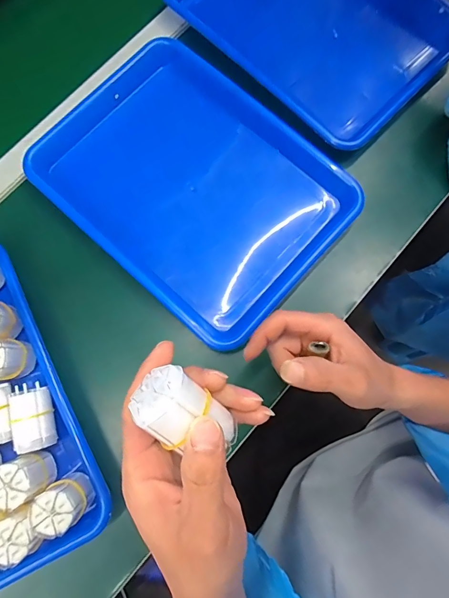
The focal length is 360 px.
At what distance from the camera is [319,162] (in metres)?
0.415

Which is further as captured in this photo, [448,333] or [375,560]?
[448,333]

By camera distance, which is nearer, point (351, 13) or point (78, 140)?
point (78, 140)

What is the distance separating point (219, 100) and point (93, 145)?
0.161m

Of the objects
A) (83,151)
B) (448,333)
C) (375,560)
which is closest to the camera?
(375,560)

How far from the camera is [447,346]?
2.543ft

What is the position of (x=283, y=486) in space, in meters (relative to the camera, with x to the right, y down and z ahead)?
(0.081, 0.255, 0.493)

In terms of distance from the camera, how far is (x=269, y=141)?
0.432 meters

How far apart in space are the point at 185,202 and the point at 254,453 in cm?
36.2

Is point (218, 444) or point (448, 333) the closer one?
point (218, 444)

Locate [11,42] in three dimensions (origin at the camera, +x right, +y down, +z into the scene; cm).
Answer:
(-36.4, -43.9, 62.0)

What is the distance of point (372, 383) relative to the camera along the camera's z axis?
0.284m

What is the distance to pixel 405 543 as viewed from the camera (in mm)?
273

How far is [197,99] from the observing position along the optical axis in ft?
1.445

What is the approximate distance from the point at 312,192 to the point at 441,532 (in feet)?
1.132

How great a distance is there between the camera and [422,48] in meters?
0.487

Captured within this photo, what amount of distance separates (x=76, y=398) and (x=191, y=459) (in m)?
0.252

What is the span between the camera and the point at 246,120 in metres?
0.434

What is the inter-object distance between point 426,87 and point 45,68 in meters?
0.619

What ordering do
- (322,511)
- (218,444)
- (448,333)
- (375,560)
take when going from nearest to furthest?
(218,444) → (375,560) → (322,511) → (448,333)

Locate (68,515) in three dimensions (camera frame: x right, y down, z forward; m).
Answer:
(-0.136, 0.190, 0.318)

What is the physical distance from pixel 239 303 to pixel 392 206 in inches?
14.49

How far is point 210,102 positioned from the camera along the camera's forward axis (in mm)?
439
